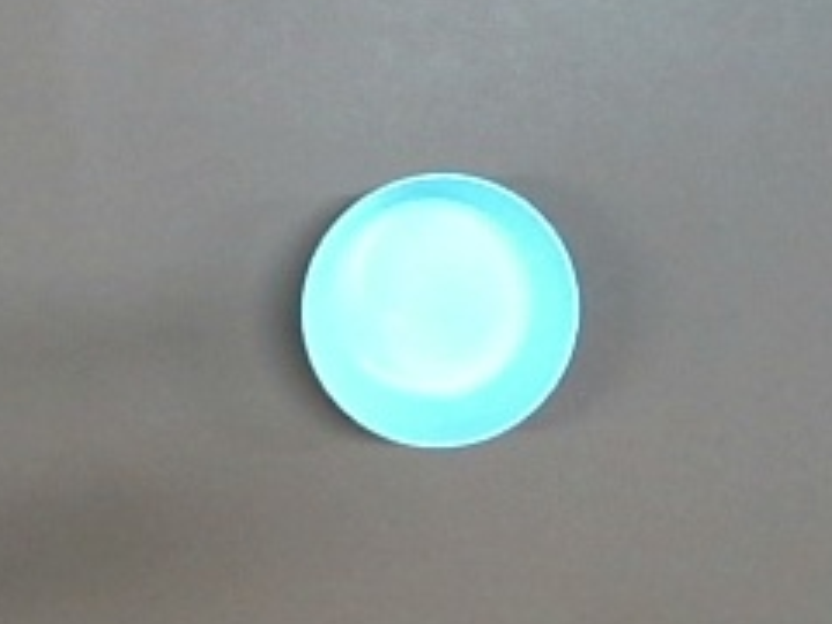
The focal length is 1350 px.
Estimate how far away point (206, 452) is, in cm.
63.4
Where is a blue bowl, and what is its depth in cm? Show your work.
Pixel: (442, 282)
Opposite edges: (303, 310), (577, 310)
Apparent size = 577 - 303 = 274 px
Actual size: about 12.0 cm
Depth = focal length * actual size / apparent size = 1350 * 12.0 / 274 = 59.1 cm
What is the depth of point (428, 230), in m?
0.603
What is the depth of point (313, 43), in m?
0.607
